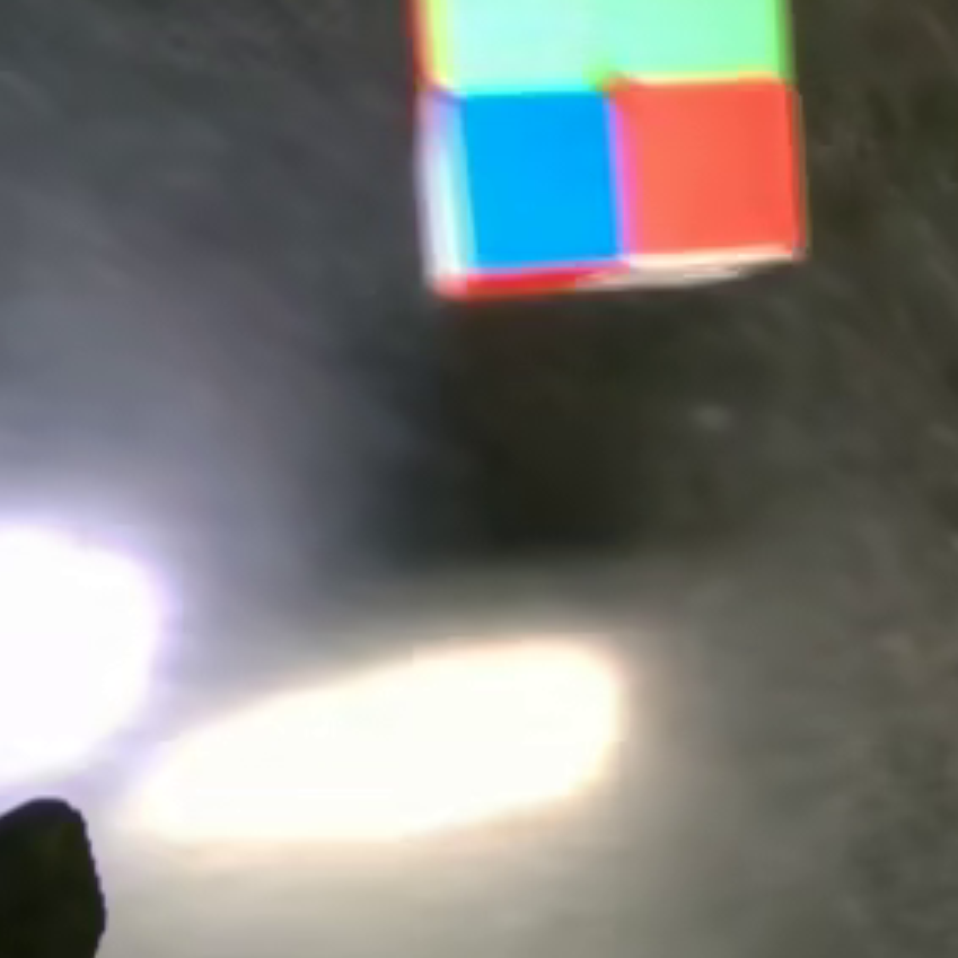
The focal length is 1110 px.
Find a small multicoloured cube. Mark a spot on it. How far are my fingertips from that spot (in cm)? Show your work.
Where the fingertips would meet: at (627, 835), depth: about 9.9 cm
Small multicoloured cube: at (611, 157), depth: about 15.5 cm
Ahead = object depth - fingertip depth = 15.5 - 9.9 = 5.6 cm
Right of the fingertips: about -0.2 cm
Down from the fingertips: about -7.8 cm
Straight-line distance = sqrt(ahead^2 + right^2 + down^2) = sqrt(5.6^2 + (-0.2)^2 + (-7.8)^2) = 9.6 cm
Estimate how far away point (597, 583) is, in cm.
21.1
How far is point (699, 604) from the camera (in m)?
0.215
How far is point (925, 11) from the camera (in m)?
0.215
